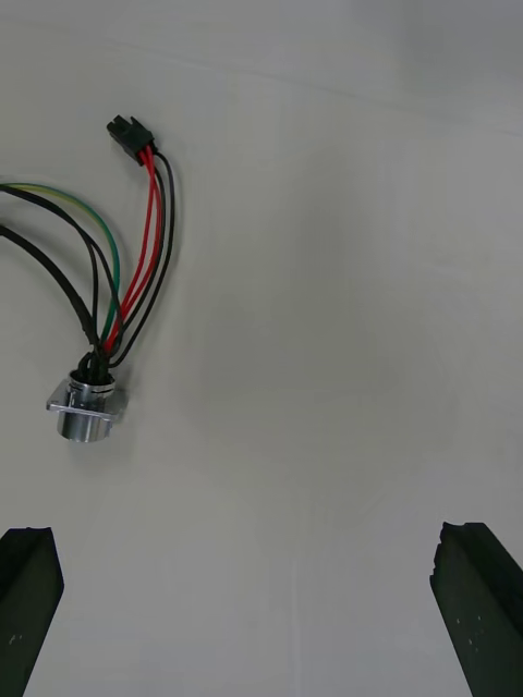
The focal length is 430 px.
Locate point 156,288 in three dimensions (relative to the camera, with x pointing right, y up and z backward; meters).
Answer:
(-0.054, 0.031, -0.226)

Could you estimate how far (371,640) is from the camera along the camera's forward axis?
223 mm

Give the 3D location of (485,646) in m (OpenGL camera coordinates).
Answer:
(0.044, -0.058, -0.081)

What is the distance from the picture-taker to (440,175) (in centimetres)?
25.1

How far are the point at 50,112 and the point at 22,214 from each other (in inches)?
2.35

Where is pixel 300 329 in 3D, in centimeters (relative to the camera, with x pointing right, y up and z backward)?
(2.3, 1.0, -23.4)

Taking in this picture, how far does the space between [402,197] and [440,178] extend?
27 millimetres

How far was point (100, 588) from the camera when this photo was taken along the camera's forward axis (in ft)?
0.69

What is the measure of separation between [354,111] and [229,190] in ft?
0.29

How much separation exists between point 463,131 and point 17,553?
296mm

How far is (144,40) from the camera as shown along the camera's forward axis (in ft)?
0.79

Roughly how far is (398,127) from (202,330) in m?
0.17

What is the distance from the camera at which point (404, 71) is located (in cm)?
25.3

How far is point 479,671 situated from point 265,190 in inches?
8.73

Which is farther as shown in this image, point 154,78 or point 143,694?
point 154,78

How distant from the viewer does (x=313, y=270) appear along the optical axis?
0.781ft

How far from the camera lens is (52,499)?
0.21 meters

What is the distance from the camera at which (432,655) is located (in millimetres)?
225

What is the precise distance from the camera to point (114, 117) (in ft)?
0.77
